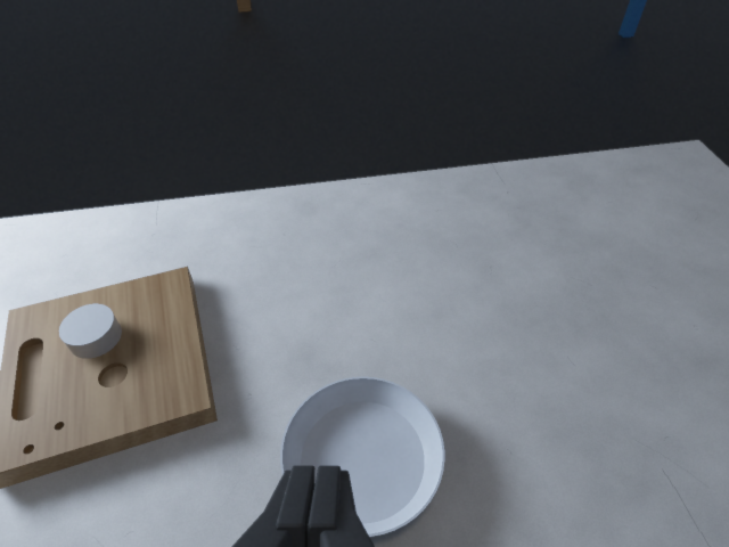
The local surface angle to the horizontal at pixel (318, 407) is 51°.
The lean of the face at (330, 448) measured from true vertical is 90°.
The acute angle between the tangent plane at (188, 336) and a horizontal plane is 0°.
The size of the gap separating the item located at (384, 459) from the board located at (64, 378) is 4 cm.
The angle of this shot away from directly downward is 42°.
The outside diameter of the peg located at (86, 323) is 3 cm.
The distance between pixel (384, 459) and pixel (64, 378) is 19 cm.
